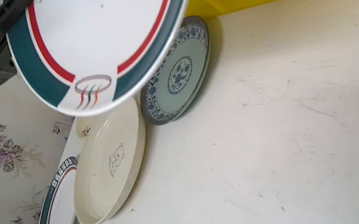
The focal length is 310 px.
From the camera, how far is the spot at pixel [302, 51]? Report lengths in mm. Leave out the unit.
274

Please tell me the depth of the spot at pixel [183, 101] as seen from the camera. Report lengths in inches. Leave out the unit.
15.7

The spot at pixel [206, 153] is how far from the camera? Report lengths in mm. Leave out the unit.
335

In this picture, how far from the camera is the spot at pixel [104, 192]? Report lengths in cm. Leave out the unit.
50.2

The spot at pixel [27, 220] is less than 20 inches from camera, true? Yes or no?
no

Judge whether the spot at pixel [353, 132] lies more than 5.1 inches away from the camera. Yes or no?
yes

